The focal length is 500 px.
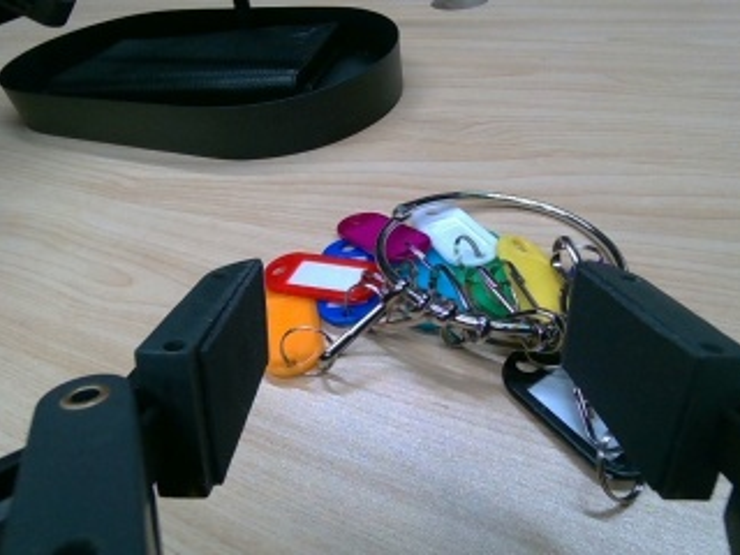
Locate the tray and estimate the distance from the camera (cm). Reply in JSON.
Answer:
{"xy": [232, 114], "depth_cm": 25.2}

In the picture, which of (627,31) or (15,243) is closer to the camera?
(15,243)

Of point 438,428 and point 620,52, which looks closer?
point 438,428

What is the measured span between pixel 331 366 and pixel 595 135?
0.587 ft

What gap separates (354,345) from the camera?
167 mm

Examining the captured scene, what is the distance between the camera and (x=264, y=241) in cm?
21.5

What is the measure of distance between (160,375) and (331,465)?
0.265 feet

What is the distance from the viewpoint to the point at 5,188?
282mm

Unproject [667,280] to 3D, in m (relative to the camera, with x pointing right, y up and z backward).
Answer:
(0.102, -0.001, -0.170)

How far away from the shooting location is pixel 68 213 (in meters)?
0.254

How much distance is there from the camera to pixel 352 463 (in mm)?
137

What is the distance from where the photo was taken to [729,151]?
0.724 feet

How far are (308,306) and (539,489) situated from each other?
0.092 meters

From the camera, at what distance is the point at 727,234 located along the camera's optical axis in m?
0.182

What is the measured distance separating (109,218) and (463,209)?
0.169 m

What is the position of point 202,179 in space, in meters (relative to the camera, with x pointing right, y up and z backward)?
(-0.087, 0.051, -0.261)

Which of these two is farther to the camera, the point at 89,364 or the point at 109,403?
the point at 89,364

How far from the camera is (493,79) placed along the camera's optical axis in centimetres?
30.5

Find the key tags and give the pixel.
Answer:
(431, 278)
